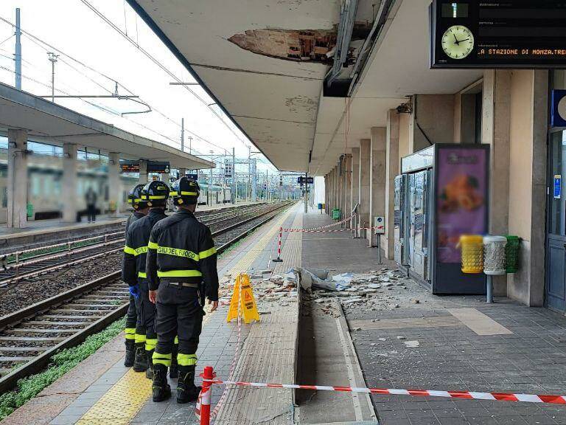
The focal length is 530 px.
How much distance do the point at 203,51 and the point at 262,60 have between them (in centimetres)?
110

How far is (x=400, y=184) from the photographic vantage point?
12.0 m

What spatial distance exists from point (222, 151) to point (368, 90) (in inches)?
1964

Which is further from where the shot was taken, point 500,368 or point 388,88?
point 388,88

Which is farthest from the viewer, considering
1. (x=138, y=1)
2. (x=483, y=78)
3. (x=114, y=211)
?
(x=483, y=78)

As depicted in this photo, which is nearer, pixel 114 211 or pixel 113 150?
pixel 114 211

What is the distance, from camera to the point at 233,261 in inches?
591

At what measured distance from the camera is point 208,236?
182 inches

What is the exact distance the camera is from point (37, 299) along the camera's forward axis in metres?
10.1

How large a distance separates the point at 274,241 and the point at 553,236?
14045 mm

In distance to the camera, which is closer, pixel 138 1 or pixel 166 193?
pixel 166 193

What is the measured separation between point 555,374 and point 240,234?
69.8ft

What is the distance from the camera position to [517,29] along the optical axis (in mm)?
4951

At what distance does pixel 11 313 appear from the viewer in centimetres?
846

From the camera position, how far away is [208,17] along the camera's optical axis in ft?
25.1

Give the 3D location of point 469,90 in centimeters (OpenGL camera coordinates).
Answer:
(398, 261, -1109)

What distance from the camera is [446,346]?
6.09 metres

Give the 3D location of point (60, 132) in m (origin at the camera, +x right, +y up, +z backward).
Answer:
(-8.23, 2.97, -20.28)

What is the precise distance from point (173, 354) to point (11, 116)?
51.8ft

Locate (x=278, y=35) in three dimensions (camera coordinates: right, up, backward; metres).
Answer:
(-0.05, 2.80, -8.40)

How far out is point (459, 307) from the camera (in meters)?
8.24

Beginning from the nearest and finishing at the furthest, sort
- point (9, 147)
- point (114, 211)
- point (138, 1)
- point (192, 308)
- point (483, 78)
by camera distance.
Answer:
1. point (192, 308)
2. point (114, 211)
3. point (138, 1)
4. point (483, 78)
5. point (9, 147)

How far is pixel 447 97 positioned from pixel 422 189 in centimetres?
324
